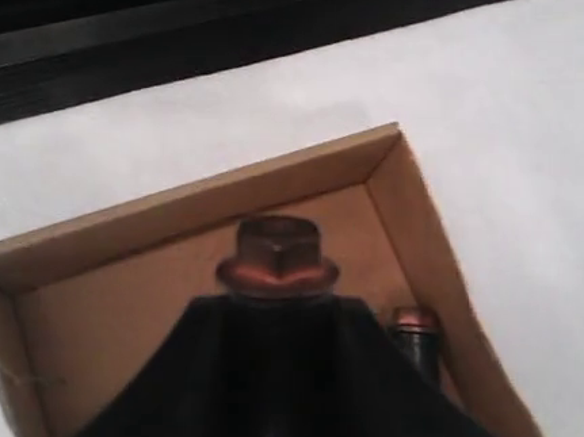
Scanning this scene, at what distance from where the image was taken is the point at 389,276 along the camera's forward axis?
0.307m

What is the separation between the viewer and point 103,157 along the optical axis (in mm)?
307

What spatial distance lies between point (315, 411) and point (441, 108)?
275 mm

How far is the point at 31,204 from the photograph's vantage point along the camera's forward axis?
29.2 centimetres

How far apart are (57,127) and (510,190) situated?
9.53 inches

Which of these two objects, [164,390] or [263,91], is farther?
[263,91]

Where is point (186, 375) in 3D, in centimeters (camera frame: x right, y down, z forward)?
(-1.4, 2.0, 8.9)

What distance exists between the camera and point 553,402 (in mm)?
337

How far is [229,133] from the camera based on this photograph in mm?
321

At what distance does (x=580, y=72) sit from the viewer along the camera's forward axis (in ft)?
1.270

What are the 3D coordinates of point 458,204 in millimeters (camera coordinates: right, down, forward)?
(90, -8, 367)

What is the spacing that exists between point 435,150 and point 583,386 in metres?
0.137

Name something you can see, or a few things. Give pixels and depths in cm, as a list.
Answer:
- copper bolt (275, 255): 10.5 cm

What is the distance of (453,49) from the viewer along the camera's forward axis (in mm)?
369

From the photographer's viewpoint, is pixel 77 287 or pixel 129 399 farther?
pixel 77 287

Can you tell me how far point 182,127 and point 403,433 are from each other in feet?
0.850

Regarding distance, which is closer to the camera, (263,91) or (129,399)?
(129,399)

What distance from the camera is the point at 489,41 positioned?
0.376 metres
